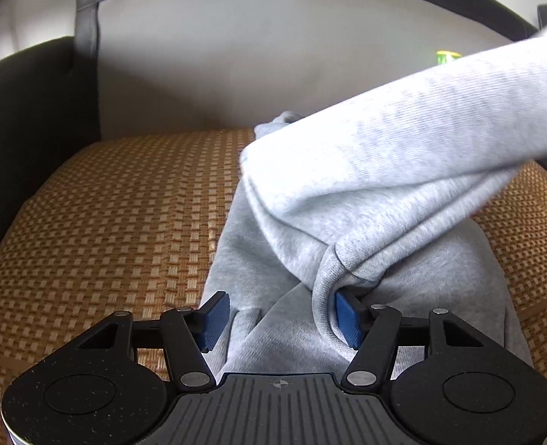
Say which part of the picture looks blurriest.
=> The pale cloth at the upper right looks the blurriest.
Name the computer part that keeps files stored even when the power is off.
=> The storage drive
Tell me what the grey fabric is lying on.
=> The grey fabric is lying on a brown woven surface.
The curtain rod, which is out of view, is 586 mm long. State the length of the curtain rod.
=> The curtain rod is 586 mm long.
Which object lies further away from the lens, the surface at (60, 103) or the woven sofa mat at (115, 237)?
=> The surface at (60, 103) is farther.
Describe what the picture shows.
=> A black gripper is at the bottom of the view, in front of grey fabric bunched up and raised toward the upper right, over a brown woven surface with a pale backrest behind it.
